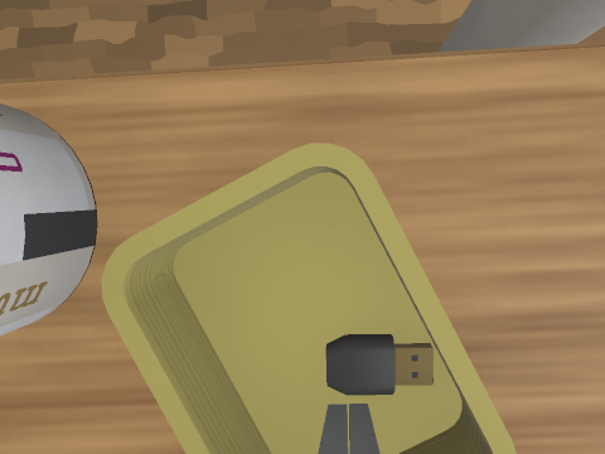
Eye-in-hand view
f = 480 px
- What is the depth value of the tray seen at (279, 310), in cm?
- About 15.6 cm.
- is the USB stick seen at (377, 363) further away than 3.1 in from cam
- Yes.
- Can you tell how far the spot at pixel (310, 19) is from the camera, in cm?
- About 104.9 cm.
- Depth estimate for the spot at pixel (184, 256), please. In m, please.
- About 0.158 m.
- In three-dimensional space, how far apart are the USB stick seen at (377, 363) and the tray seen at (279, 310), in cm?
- About 3.5 cm.
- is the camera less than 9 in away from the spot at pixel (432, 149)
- Yes.
